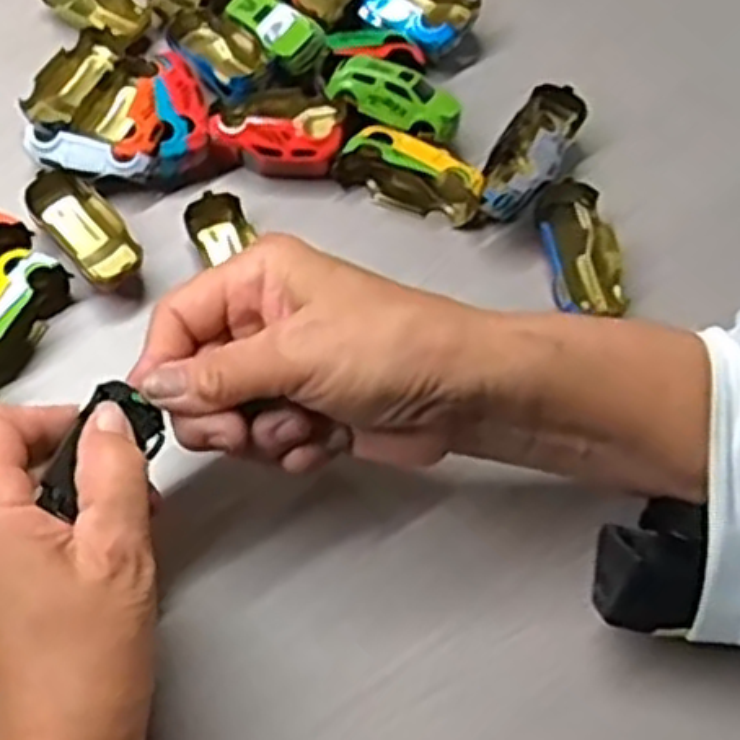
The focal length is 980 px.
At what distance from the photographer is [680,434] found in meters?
0.352

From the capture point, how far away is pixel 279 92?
0.475 meters

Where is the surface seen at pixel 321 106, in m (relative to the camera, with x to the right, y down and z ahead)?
(-0.025, -0.129, 0.473)

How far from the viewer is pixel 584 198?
18.31 inches

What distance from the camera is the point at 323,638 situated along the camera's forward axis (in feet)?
1.286

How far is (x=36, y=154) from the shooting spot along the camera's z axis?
0.435 m

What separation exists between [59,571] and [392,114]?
272 mm

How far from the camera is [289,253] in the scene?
0.348 m

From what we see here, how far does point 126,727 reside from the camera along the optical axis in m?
0.289

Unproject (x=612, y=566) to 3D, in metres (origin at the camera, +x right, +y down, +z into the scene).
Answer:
(0.080, 0.067, 0.376)

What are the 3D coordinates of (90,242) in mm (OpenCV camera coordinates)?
(-132, -61, 444)

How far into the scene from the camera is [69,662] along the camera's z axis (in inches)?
11.12

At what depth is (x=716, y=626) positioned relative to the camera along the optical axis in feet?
1.205
